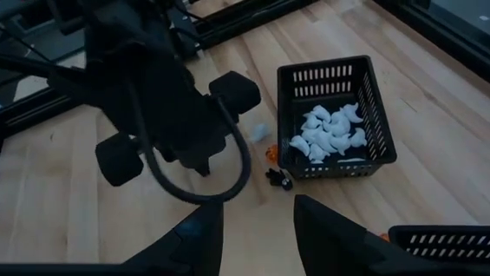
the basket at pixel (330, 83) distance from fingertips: 31.6 cm
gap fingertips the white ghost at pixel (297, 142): 25.2 cm
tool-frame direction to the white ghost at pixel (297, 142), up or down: down
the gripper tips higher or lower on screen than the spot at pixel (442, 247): higher
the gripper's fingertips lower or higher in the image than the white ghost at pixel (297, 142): lower
